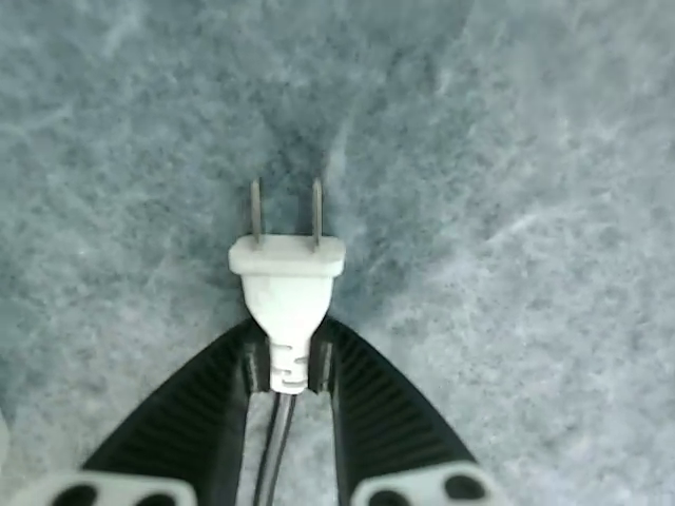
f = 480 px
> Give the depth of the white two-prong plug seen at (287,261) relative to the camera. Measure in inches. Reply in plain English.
The white two-prong plug seen at (287,261) appears at a camera distance of 4 inches.
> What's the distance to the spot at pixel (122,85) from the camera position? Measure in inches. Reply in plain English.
The distance between the lens and the spot at pixel (122,85) is 5 inches.
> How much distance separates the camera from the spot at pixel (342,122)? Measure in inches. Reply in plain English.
The estimated depth of the spot at pixel (342,122) from the camera is 5 inches.
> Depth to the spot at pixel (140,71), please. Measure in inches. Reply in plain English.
The camera is separated from the spot at pixel (140,71) by 4 inches.
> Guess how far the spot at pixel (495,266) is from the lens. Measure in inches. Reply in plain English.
In camera coordinates, the spot at pixel (495,266) has a depth of 5 inches.
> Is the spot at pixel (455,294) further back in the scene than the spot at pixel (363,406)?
Yes
